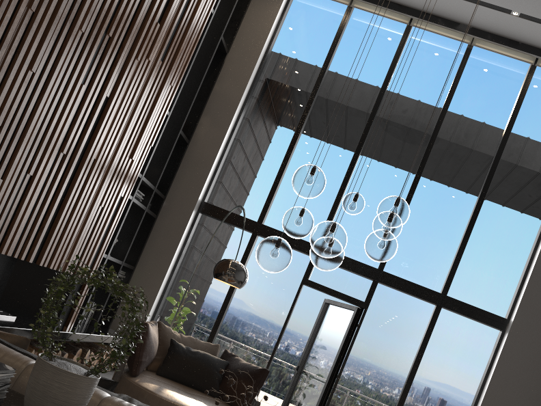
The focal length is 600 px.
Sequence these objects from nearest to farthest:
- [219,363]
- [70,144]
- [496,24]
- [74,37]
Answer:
[74,37]
[70,144]
[219,363]
[496,24]

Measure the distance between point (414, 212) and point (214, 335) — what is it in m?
3.10

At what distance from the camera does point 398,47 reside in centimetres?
843

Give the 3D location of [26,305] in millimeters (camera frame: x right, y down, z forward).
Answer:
(-2413, 1014, 5822)

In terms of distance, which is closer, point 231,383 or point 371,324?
point 231,383

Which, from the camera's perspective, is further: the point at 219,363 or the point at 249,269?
the point at 249,269

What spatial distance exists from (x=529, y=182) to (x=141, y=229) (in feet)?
16.8

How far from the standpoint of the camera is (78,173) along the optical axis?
212 inches

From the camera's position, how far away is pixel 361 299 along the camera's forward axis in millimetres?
7739

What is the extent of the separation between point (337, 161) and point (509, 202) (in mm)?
2288

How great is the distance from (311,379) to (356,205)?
4240mm

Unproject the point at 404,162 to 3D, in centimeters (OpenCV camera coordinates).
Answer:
(179, -53, 814)

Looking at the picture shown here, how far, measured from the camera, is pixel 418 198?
7.99 m

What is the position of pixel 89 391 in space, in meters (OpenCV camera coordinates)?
(-0.59, 0.61, 1.89)

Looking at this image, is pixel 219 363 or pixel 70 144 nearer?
pixel 70 144

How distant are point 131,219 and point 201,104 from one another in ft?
6.23

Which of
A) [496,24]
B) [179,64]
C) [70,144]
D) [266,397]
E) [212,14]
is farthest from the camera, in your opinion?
[496,24]

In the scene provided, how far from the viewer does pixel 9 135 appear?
14.2 ft

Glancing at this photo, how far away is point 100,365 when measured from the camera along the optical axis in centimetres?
190

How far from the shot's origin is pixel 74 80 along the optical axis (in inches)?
194

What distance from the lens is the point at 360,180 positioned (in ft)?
26.7

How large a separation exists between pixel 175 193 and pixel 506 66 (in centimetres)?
473

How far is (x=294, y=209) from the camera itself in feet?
14.5
